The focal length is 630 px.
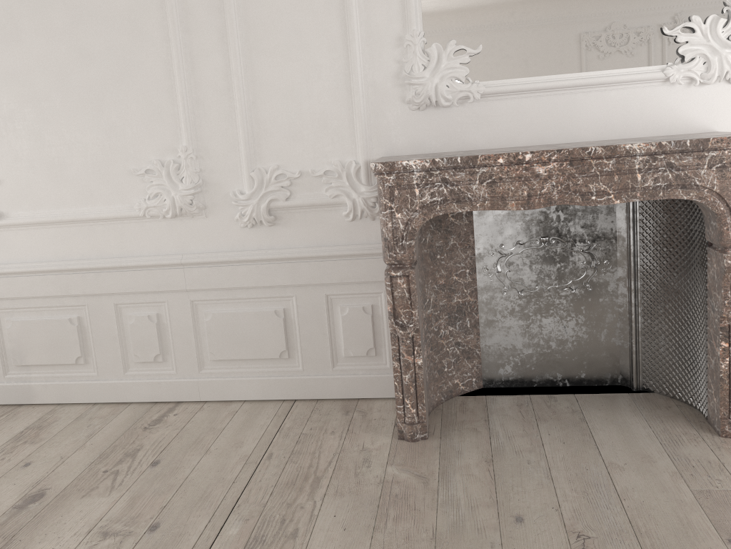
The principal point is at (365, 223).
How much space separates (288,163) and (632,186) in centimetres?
159

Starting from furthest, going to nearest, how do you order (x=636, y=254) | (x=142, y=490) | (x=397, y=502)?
(x=636, y=254), (x=142, y=490), (x=397, y=502)

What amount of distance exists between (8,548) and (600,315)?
2.71 meters

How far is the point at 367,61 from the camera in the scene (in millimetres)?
3025

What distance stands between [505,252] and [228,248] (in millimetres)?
1415

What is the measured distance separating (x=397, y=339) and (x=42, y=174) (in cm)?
209

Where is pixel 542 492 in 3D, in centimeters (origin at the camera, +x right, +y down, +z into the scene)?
(65, 99, 234)

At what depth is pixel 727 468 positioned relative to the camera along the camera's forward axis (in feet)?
7.86

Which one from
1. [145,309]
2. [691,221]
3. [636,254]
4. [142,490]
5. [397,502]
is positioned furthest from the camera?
[145,309]

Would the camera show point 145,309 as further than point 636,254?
Yes

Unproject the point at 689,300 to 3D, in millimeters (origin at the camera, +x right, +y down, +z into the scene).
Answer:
(1463, 345, 2846)

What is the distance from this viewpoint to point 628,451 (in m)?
2.57

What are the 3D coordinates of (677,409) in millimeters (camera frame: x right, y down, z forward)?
(1429, 850, 2887)

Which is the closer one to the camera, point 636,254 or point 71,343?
point 636,254

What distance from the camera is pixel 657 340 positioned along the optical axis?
9.92ft

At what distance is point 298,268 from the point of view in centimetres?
321

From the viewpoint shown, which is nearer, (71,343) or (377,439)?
(377,439)

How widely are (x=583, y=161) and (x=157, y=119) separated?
2073mm

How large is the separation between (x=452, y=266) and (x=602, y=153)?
0.96 metres

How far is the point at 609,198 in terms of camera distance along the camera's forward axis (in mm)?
2517

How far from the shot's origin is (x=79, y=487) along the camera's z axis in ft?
8.68

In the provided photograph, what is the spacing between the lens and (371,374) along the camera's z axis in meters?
3.25

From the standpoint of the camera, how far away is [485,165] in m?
2.56
